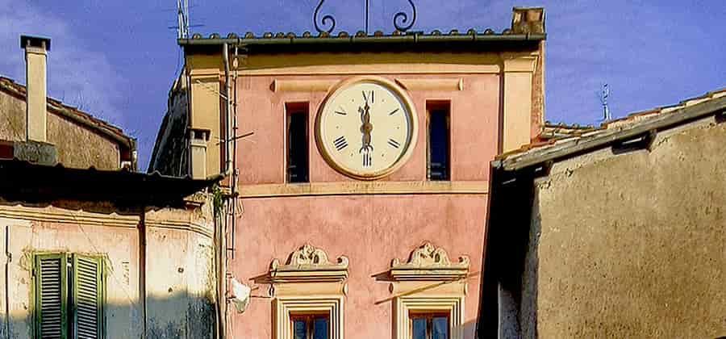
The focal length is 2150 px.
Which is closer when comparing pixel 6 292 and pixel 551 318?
pixel 551 318

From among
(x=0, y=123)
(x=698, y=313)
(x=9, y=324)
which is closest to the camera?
(x=698, y=313)

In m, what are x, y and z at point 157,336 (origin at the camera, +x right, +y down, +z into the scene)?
(-2.49, 2.03, 26.12)

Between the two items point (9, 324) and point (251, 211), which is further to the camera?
point (251, 211)

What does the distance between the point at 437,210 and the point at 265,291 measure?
2990mm

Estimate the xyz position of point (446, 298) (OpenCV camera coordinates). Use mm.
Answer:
(1300, 2004, 33531)

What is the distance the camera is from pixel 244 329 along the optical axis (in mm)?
33438

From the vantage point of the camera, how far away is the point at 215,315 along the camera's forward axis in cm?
2764

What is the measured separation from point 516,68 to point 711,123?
15.9 meters

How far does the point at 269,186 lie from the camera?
3409 centimetres

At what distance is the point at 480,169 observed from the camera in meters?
34.2

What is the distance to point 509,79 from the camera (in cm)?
3459

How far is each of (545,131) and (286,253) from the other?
15.4 feet

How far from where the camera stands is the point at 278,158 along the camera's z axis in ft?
113

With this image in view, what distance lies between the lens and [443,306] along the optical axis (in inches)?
1321

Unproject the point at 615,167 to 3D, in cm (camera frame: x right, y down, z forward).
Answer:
(221, -2, 1883)

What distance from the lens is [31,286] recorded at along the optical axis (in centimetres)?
2548

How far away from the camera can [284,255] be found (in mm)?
33750

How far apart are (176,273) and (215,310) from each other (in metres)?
1.40

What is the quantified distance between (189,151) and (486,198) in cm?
638

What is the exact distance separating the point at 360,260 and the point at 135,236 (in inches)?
314

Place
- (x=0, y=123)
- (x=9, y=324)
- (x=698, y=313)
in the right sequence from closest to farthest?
(x=698, y=313), (x=9, y=324), (x=0, y=123)

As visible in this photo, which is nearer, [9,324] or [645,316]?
[645,316]
